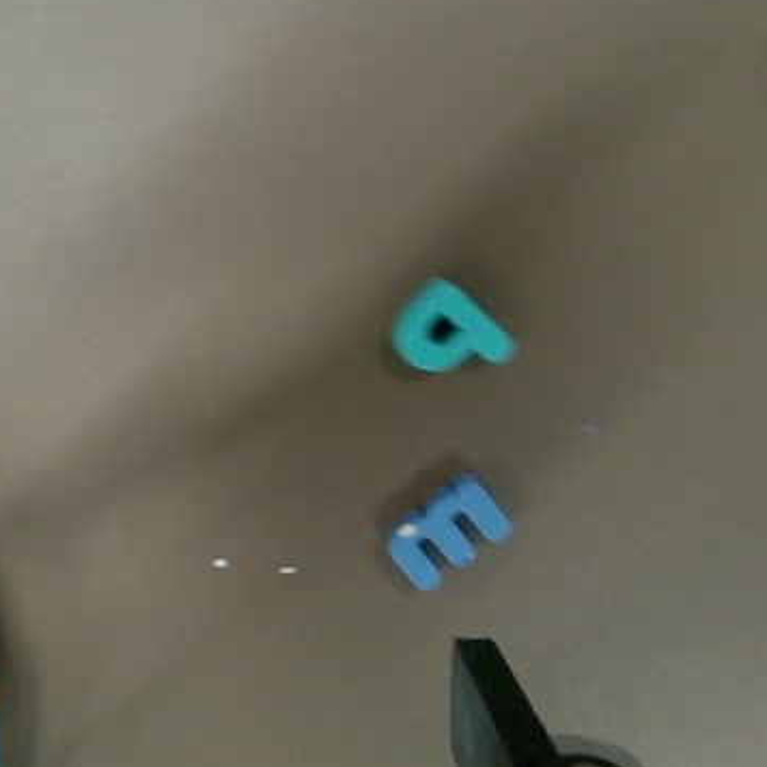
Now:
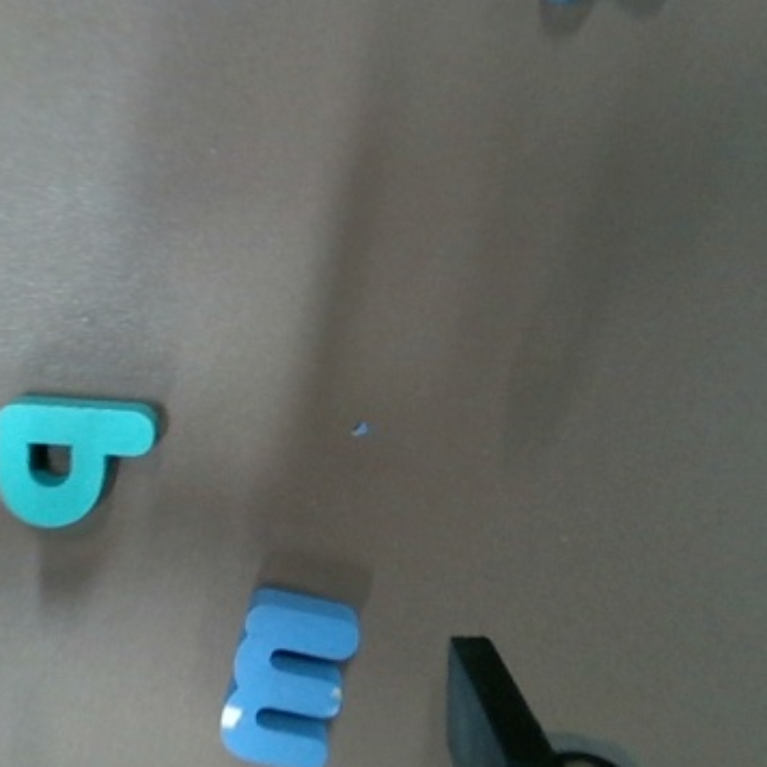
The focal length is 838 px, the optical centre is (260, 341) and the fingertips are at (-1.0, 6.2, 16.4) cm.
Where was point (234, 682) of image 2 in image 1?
[423, 511]
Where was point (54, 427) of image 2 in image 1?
[459, 314]
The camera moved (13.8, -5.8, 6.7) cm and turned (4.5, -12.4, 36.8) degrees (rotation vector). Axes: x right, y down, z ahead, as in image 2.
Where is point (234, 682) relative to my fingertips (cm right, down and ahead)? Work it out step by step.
In image 1: (423, 511)
Lens distortion: small
With the camera's turn undone = (423, 511) rotated by (-4.5, 12.4, -36.8) degrees = (714, 388)
Disparity in x = 714 - 234 = 480 px
Pixels from centre = 714 - 260 = 454 px
Depth = (focal length * move right - pixels from centre * move ahead) / disparity = (838 * 13.8 - 454 * 6.7) / 480 = (11564.4 - 3041.8) / 480 = 8522.6 / 480 = 17.8 cm
Right of the camera = (x - centre x) * depth / focal length = (234 - 260) * 17.8 / 838 = -0.6 cm
Down from the camera = (y - centre y) * depth / focal length = (682 - 341) * 17.8 / 838 = 7.2 cm
From the fingertips = (right, down, depth) - fingertips = (-0.6, 7.2, 17.8) - (-1.0, 6.2, 16.4) = (0.4, 1.0, 1.4) cm
Would closing now pinch that exact spot? maybe
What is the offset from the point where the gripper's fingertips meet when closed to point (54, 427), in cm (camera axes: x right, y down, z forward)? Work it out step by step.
In image 1: (459, 314)
Lens distortion: small
With the camera's turn undone = (459, 314) rotated by (-4.5, 12.4, -36.8) degrees = (609, 195)
Disparity in x = 609 - 54 = 555 px
Pixels from centre = 609 - 260 = 349 px
Depth = (focal length * move right - pixels from centre * move ahead) / disparity = (838 * 13.8 - 349 * 6.7) / 555 = (11564.4 - 2338.3) / 555 = 9226.1 / 555 = 16.6 cm
Right of the camera = (x - centre x) * depth / focal length = (54 - 260) * 16.6 / 838 = -4.1 cm
Down from the camera = (y - centre y) * depth / focal length = (427 - 341) * 16.6 / 838 = 1.7 cm
From the fingertips = (right, down, depth) - fingertips = (-4.1, 1.7, 16.6) - (-1.0, 6.2, 16.4) = (-3.1, -4.5, 0.2) cm
Would closing now pinch that exact spot? no
